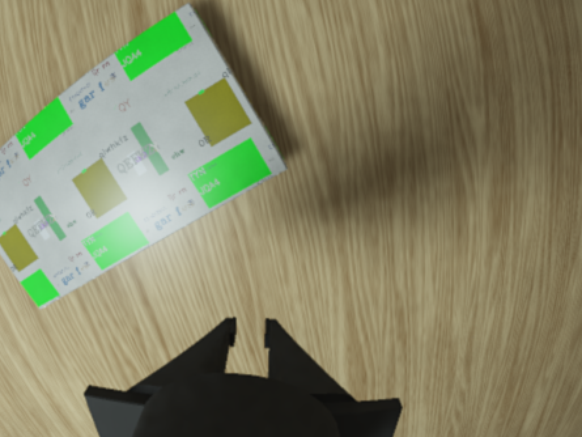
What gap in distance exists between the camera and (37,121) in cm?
18.0

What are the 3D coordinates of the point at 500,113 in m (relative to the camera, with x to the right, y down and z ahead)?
(0.146, -0.070, 0.223)

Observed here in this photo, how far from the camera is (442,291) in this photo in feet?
0.873

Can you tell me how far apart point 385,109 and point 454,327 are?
7.29 inches

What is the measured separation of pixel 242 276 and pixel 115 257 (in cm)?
8.5

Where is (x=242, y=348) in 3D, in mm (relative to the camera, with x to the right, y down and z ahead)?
(-35, 99, 269)

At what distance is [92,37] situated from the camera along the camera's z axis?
18.7 cm

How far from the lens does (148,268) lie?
0.242 metres

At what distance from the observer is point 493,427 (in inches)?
13.47

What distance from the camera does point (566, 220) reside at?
25.7cm

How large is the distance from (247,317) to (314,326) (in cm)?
4.9

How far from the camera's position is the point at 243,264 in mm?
245

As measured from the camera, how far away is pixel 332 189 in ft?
0.762

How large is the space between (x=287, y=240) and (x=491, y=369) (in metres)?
0.244

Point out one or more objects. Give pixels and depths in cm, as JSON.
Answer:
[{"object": "box", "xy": [123, 160], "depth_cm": 19.3}]
